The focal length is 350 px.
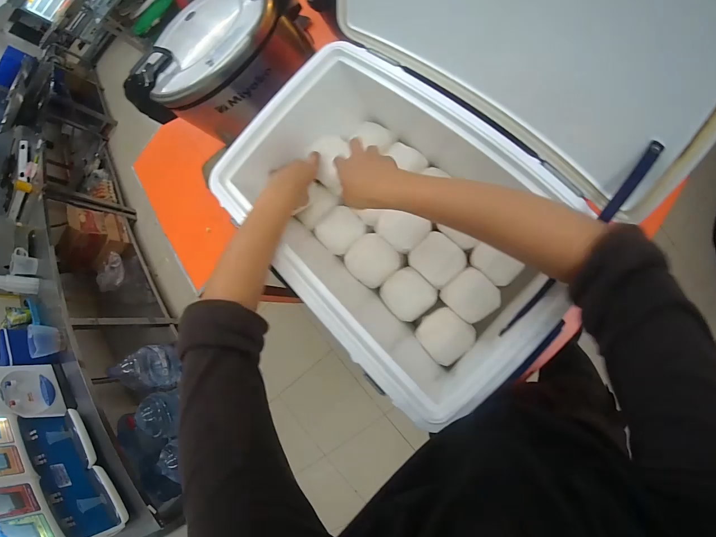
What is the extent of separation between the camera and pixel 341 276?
60.7cm

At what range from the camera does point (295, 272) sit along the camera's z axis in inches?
17.09

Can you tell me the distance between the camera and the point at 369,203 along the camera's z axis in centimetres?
37.3

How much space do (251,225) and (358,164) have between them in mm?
143

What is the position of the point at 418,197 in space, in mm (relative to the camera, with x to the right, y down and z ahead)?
(59, -69, 329)

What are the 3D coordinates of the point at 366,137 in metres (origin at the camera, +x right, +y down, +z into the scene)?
(0.018, -0.245, 0.613)

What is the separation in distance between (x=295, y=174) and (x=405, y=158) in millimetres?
210

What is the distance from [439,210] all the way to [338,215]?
1.061 ft

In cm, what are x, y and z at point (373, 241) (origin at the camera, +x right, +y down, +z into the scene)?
(2.6, -4.4, 57.5)

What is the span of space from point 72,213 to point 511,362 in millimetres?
2471

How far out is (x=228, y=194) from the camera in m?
0.49

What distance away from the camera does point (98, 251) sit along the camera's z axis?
183.0cm

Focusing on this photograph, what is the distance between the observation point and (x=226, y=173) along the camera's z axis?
49.8 centimetres

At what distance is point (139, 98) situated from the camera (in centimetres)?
61.6

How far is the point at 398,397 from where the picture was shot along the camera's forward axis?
37.5 cm

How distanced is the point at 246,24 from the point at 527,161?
0.59 m

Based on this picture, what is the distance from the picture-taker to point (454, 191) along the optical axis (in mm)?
301
